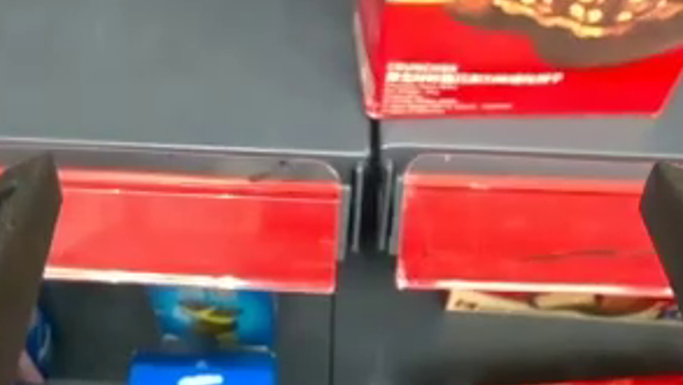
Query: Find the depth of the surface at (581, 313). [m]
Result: Somewhere near 0.667 metres.
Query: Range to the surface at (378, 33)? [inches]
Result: Approximately 8.9 inches.
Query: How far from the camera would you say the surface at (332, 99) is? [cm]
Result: Somewhere near 26.2 centimetres.
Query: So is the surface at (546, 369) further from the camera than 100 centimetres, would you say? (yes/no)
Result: no
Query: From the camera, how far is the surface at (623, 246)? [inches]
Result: The surface at (623, 246) sits about 9.9 inches away.
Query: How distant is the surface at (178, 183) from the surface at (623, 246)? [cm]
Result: Straight line: 14.5 centimetres.
